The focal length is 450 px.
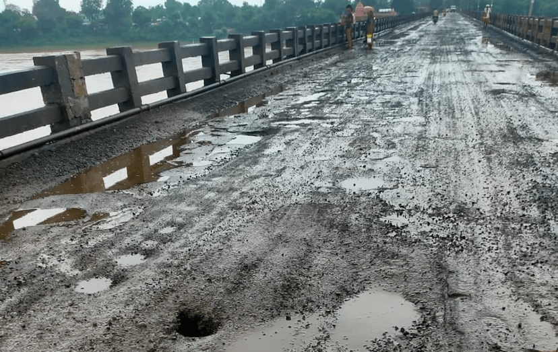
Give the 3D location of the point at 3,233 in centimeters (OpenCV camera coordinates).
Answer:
(-239, 50, 387)

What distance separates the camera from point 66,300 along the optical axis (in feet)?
9.33

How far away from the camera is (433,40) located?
88.7ft

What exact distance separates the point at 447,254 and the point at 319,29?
19.1 metres

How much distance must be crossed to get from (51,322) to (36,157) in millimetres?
3813

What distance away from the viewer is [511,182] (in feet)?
14.8

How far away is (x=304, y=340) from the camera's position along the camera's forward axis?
8.08 ft

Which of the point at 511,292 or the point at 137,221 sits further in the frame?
the point at 137,221

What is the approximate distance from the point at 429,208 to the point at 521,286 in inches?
50.0

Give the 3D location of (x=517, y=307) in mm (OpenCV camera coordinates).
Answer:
(1412, 783, 2643)

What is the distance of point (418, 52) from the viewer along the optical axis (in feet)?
64.9

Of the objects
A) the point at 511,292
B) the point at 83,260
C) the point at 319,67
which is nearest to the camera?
the point at 511,292

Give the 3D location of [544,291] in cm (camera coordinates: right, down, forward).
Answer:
(166, 72, 279)

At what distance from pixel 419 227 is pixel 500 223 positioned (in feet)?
2.18

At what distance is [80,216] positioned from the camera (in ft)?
13.7

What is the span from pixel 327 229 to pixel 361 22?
96.4ft

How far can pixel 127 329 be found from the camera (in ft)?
8.39

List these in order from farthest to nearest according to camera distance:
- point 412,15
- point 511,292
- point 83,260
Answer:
point 412,15 → point 83,260 → point 511,292

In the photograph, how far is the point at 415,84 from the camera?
10.9 meters

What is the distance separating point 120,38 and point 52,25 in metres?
14.9

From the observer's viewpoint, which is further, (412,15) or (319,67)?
(412,15)

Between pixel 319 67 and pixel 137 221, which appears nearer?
pixel 137 221

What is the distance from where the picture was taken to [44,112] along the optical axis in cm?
627
